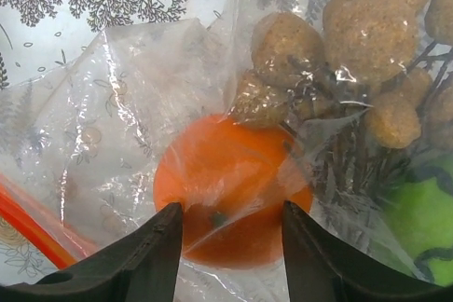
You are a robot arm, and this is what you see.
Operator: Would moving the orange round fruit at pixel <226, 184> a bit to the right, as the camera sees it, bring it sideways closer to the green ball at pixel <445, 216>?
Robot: yes
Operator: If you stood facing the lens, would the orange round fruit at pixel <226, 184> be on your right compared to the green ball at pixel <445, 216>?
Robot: yes
